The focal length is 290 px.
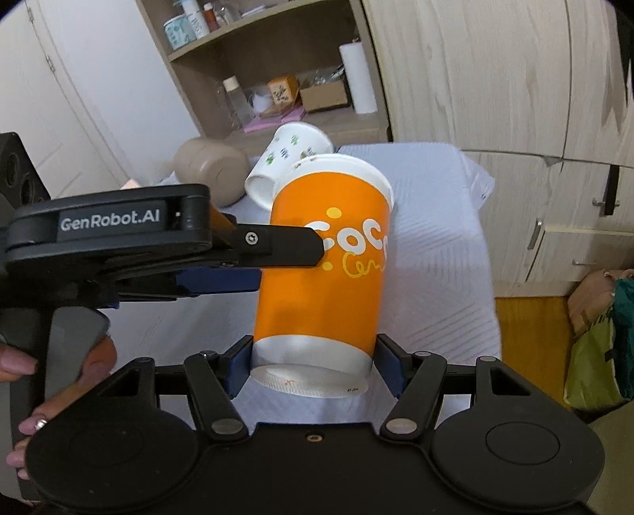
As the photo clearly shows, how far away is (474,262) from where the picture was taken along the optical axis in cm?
19.6

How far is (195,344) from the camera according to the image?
21.5cm

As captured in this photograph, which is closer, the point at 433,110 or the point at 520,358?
the point at 433,110

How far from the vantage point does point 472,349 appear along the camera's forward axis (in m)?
0.156

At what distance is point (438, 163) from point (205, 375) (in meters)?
0.307

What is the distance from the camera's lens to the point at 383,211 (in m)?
0.140

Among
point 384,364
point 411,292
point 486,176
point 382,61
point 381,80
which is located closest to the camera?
point 384,364

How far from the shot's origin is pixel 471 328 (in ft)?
0.542

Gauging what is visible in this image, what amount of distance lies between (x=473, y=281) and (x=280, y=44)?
87.6cm

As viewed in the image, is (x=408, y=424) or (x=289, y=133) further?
(x=289, y=133)

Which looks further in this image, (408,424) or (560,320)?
(560,320)

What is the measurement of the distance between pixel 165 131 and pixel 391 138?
103.4 cm

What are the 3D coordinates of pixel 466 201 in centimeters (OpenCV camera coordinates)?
(14.1, -6.7, 23.8)

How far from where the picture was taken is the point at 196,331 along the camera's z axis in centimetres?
22.4

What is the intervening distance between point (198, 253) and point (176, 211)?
19mm

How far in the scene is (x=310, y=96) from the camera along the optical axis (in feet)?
2.174

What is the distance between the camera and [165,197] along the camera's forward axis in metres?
0.074

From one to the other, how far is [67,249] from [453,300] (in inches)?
8.02

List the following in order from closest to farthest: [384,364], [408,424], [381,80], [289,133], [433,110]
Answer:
[408,424] → [384,364] → [289,133] → [433,110] → [381,80]

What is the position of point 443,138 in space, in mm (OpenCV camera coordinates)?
(261, -271, 505)

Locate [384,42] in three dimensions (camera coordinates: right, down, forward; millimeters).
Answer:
(126, -405, 389)

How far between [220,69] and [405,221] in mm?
824

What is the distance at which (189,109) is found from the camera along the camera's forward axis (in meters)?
0.648
